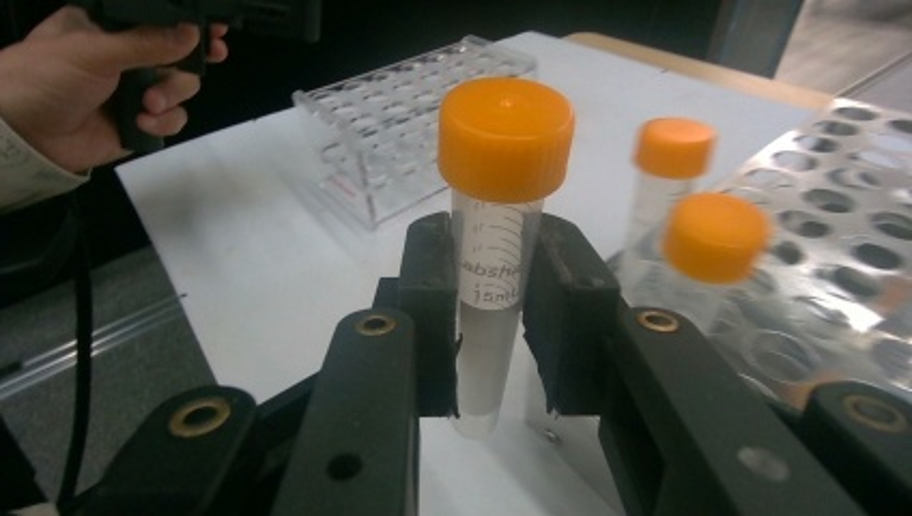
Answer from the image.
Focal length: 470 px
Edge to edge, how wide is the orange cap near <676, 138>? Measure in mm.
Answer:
19 mm.
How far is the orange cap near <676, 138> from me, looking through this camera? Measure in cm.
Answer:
13.1 cm.
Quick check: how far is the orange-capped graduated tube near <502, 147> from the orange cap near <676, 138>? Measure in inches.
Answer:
3.6 in.
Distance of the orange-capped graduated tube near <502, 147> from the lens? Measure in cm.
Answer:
6.2 cm.
